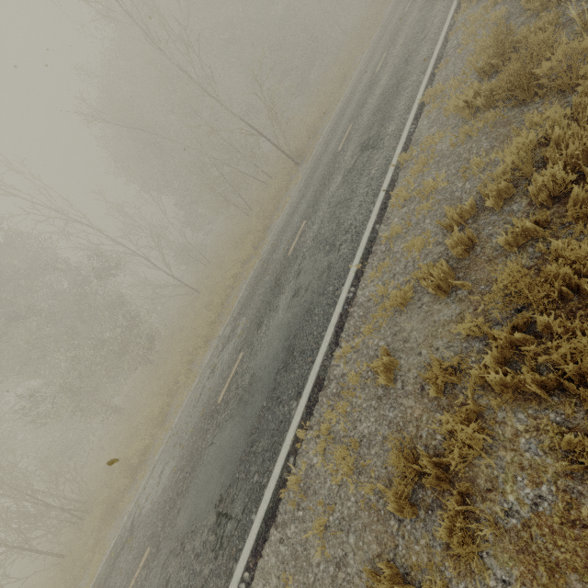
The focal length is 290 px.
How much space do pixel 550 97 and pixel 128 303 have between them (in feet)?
82.6

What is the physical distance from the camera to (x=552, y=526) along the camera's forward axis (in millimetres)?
2330

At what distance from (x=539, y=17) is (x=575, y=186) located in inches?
210

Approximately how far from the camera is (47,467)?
41.9 feet

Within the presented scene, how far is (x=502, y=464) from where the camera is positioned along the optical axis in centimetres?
275

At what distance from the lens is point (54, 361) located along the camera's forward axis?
18172 mm

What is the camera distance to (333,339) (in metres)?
5.66

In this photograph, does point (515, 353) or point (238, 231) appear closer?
point (515, 353)

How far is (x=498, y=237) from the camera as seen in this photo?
3.69 m

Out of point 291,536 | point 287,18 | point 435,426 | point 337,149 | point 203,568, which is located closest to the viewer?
point 435,426

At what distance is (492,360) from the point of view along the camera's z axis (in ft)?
9.98

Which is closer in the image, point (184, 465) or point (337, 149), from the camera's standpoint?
point (184, 465)

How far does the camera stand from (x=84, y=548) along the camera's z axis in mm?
10898

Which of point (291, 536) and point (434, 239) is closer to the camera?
point (291, 536)

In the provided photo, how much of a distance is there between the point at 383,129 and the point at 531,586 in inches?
391

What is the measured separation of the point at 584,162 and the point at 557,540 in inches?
159

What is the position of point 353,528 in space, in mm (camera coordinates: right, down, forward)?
(717, 2841, 3559)

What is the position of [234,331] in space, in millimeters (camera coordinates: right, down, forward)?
(-2086, 1310, 10352)

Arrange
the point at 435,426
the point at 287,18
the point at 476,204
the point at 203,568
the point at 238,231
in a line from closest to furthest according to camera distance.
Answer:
the point at 435,426, the point at 476,204, the point at 203,568, the point at 238,231, the point at 287,18

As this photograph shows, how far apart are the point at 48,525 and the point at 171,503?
1060 centimetres

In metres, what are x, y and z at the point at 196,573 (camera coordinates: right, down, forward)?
(-1.72, 4.91, 5.16)

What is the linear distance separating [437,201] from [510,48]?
143 inches

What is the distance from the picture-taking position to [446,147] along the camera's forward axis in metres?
6.17
